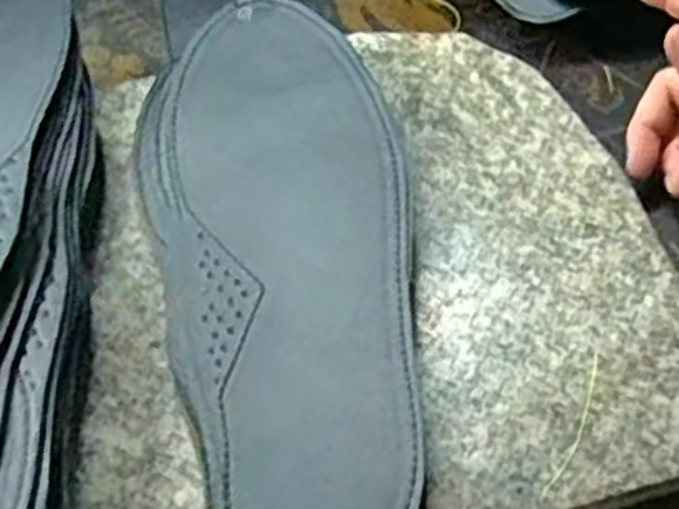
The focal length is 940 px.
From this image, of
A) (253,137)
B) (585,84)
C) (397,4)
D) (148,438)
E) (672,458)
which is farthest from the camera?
(397,4)

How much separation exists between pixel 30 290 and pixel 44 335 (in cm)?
1.9

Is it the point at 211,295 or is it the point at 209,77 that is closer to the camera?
the point at 211,295

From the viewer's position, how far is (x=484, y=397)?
1.209 ft

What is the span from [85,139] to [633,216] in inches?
9.57

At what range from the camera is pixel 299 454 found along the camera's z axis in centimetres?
33.7

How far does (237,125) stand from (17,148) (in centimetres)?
8.9

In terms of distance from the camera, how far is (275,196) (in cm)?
40.0

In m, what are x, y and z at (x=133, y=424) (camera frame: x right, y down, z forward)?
(-0.079, 0.066, 0.384)

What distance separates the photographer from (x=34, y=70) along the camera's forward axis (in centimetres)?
43.0

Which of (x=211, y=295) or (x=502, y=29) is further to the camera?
(x=502, y=29)

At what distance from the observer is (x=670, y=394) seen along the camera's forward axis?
1.174 feet

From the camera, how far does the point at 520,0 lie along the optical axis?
1.602 feet

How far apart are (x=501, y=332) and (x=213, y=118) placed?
0.531ft

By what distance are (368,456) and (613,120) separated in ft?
0.771

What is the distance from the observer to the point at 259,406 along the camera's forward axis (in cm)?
34.8

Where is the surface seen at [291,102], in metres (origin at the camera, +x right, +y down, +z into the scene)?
(-0.021, -0.069, 0.431)

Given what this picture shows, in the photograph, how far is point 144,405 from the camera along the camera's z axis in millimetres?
387

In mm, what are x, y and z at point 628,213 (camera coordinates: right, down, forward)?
(130, -18, 408)

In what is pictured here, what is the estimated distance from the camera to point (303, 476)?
0.332 meters

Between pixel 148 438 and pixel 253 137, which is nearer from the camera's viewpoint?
pixel 148 438

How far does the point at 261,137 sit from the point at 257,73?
0.125ft

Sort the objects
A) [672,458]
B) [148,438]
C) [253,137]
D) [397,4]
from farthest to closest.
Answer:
1. [397,4]
2. [253,137]
3. [148,438]
4. [672,458]
